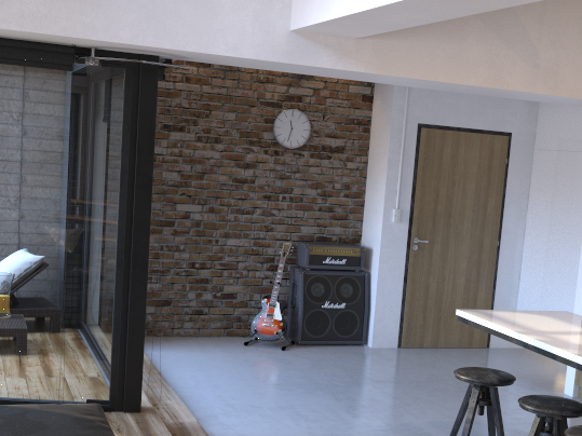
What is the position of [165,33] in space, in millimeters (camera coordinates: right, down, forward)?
(-626, -923, 4982)

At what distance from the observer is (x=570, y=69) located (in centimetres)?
574

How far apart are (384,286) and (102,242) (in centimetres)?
393

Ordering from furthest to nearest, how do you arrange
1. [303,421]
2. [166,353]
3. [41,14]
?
[166,353] → [303,421] → [41,14]

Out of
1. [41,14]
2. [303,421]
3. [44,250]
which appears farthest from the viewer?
[303,421]

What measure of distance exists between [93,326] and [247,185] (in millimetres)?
3516

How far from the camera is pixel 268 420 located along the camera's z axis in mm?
6336

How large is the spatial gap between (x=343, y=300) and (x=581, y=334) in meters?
3.84

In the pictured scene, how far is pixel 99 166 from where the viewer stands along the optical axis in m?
5.54

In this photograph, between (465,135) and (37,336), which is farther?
(465,135)

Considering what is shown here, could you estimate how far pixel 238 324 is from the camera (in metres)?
9.01

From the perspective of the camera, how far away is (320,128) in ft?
29.8

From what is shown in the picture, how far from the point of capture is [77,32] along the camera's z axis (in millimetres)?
4849

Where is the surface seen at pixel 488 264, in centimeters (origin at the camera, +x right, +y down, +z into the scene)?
(193, 46, 925)

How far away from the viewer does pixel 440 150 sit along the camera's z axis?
897 cm

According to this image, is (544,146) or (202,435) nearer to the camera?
(202,435)

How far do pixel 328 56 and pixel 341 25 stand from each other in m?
0.50

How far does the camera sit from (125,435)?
5177 millimetres

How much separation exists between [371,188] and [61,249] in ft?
13.6

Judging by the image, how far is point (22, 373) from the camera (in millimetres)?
5622

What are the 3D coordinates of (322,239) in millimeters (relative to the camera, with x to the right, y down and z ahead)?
(302, 203, 9196)

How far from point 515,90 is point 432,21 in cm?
149
